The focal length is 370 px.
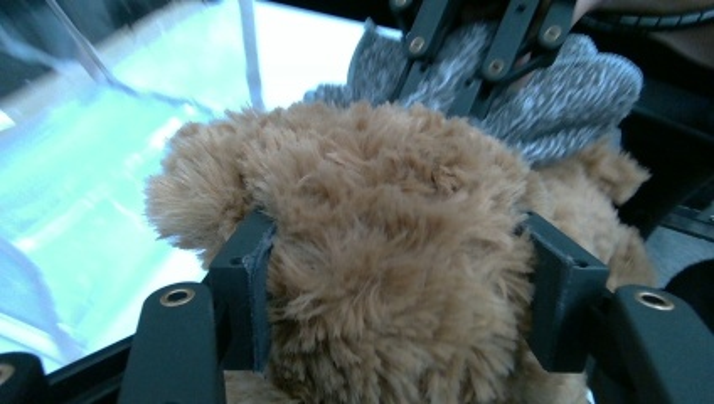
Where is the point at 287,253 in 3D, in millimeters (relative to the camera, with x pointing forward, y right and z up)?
(83, -16, -12)

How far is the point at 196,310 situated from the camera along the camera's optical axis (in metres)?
0.061

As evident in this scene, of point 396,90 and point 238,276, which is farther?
point 396,90

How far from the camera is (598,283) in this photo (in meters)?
0.071

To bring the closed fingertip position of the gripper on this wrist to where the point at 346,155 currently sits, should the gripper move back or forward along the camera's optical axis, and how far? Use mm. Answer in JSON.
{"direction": "back", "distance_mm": 20}

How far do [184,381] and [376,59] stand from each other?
0.492ft

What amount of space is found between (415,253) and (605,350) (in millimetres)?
39

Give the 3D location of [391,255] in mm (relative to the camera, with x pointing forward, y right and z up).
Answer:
(80, 8, -12)

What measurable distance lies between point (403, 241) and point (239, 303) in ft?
0.119

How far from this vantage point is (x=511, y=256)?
0.269ft

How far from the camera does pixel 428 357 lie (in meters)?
0.075

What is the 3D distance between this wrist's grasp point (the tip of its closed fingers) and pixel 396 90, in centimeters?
7.0

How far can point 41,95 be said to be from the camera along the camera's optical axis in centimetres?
37.3

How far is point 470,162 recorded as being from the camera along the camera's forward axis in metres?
0.092

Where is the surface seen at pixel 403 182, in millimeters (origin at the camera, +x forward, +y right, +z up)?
(89, 11, 5)

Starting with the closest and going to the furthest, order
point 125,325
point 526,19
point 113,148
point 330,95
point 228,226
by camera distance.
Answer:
1. point 228,226
2. point 526,19
3. point 330,95
4. point 125,325
5. point 113,148

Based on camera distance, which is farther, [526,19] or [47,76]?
[47,76]

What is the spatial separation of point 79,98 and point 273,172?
0.403m

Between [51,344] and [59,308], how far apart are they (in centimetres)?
2.6

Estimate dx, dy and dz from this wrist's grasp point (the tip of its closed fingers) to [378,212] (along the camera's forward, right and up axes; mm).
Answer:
(-29, -5, 5)

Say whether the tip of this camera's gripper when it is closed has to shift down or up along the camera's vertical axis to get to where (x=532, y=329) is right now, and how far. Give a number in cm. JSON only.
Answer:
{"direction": "down", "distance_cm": 2.1}

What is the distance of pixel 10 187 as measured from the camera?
0.302m

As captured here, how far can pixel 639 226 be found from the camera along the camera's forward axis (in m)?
0.464

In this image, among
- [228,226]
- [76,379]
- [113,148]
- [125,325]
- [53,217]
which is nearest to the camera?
[76,379]

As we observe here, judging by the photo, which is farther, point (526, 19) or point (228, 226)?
point (526, 19)

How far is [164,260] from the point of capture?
0.270 m

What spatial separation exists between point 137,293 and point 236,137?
0.660 feet
